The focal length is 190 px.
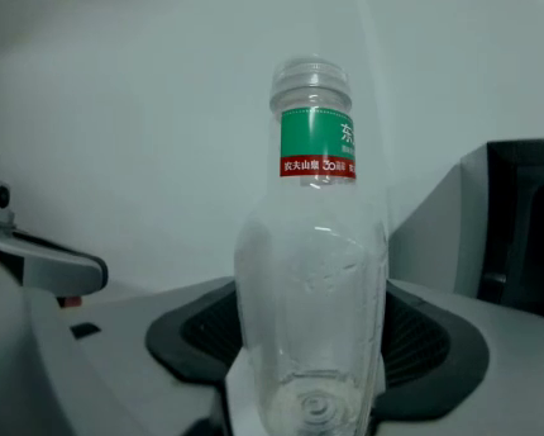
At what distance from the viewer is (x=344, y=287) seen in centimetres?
6.1

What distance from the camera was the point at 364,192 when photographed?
1.442 feet

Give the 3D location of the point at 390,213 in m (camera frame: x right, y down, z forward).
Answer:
(0.299, -0.005, 0.426)

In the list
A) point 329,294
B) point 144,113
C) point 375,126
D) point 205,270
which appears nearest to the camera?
point 329,294

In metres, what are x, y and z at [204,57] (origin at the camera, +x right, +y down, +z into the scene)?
(-0.130, -0.263, 0.259)

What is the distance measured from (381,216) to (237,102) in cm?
41.2

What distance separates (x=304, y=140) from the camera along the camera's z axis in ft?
0.235

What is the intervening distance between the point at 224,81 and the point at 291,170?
1.053 ft

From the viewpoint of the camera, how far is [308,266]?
0.064 m

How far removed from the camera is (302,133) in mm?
72

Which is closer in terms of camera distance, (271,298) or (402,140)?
(271,298)

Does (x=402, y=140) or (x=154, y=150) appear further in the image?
(x=402, y=140)

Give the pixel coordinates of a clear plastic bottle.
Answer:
(313,288)

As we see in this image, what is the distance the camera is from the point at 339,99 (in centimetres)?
7.2

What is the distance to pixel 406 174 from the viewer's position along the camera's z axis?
0.403m

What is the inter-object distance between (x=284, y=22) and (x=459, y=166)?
22.19 inches

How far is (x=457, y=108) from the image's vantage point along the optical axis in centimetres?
26.0

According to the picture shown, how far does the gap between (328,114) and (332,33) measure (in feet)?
1.904
